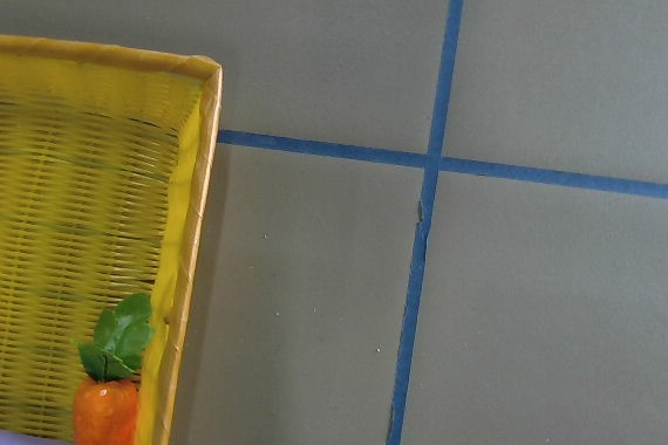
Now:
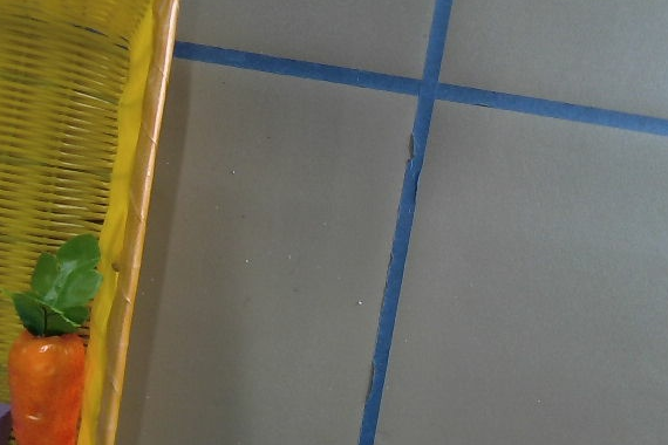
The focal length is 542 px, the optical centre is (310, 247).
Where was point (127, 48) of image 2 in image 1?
[176, 137]
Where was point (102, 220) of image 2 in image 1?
[153, 280]
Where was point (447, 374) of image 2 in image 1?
[460, 416]
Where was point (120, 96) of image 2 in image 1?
[170, 176]
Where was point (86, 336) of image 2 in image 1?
[138, 382]
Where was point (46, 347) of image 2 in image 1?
[105, 391]
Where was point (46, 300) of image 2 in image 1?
[106, 350]
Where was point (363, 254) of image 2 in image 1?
[380, 307]
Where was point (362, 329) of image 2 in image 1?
[381, 375]
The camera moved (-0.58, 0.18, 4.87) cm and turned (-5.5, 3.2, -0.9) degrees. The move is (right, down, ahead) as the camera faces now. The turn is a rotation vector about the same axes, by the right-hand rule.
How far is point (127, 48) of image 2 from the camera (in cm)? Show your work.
In image 1: (176, 137)
Lens distortion: small
With the camera's turn undone = (176, 137) rotated by (5.5, -3.2, 0.9) degrees = (142, 77)
Parallax in y = 77 - 48 = 29 px
Pixels from centre = 77 - 247 = -170 px
Depth = (focal length * move down - pixels from centre * move ahead) / parallax = (542 * 0.18 - (-170) * 4.87) / 29 = (97.56 - (-827.9)) / 29 = 925.46 / 29 = 31.9 cm
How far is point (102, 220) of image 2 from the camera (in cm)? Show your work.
In image 1: (153, 280)
Lens distortion: small
With the camera's turn undone = (153, 280) rotated by (5.5, -3.2, 0.9) degrees = (120, 225)
Parallax in x = 120 - 102 = 18 px
Pixels from centre = 120 - 310 = -190 px
Depth = (focal length * move right - pixels from centre * move ahead) / parallax = (542 * (-0.58) - (-190) * 4.87) / 18 = (-314.36 - (-925.3)) / 18 = 610.94 / 18 = 33.9 cm
